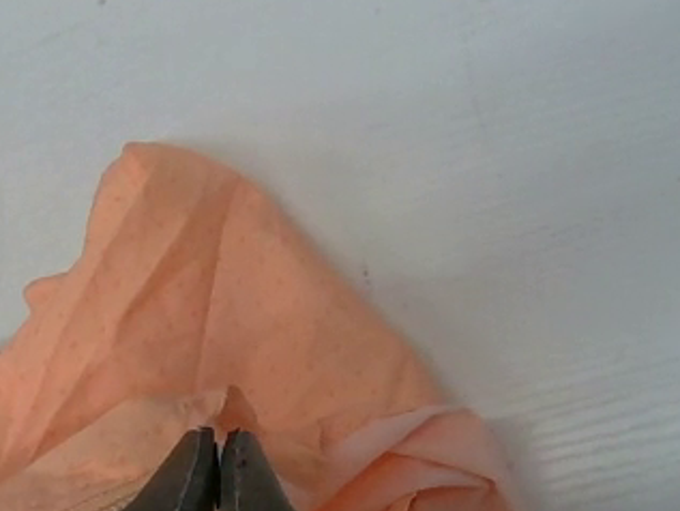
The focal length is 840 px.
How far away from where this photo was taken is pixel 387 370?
0.833 feet

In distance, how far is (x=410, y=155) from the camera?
0.276 metres

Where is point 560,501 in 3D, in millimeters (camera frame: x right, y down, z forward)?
(61, 68, 233)

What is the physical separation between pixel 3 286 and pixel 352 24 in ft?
0.541

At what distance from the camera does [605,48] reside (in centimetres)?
26.4

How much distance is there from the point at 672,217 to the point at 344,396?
10.5 centimetres

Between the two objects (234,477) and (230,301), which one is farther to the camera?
(230,301)

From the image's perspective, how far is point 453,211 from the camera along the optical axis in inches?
10.47

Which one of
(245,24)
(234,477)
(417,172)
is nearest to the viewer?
(234,477)

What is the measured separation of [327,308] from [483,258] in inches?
1.96

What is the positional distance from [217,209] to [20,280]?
96 millimetres

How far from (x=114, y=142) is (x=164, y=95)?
26 millimetres

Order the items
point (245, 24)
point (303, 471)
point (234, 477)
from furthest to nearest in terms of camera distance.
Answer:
point (245, 24) > point (303, 471) > point (234, 477)

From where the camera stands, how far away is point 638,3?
265mm

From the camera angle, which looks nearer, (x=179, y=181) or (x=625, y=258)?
(x=625, y=258)

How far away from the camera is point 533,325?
0.815 feet

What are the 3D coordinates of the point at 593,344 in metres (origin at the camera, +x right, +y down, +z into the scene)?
(0.070, 0.026, 0.242)

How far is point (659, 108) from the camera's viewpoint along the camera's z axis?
0.254 m

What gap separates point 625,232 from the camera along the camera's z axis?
24.7 cm

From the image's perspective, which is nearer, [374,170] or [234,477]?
[234,477]

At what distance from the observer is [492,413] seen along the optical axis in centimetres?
24.5

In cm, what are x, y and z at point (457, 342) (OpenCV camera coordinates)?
(3.5, 2.6, 25.4)

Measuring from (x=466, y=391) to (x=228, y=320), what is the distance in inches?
3.16
